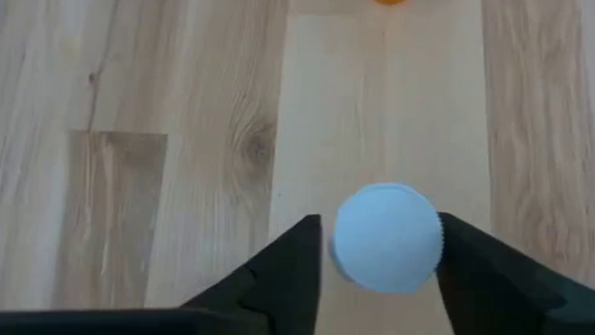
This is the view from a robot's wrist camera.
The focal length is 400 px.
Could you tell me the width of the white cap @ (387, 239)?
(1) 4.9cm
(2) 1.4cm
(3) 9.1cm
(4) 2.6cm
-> (4) 2.6cm
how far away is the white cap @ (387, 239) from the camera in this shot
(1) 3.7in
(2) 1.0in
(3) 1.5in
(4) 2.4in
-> (1) 3.7in
